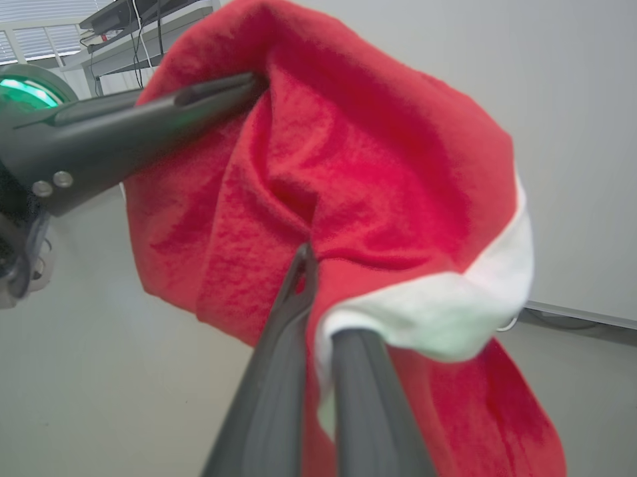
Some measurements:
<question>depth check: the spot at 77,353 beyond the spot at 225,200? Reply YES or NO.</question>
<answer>YES</answer>
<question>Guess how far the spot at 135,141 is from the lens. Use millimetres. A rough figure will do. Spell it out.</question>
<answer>One hundred millimetres</answer>
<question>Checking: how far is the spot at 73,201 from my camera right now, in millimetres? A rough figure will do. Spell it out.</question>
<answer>One hundred two millimetres</answer>
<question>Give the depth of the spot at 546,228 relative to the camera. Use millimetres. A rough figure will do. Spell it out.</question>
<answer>Five hundred seventy-six millimetres</answer>
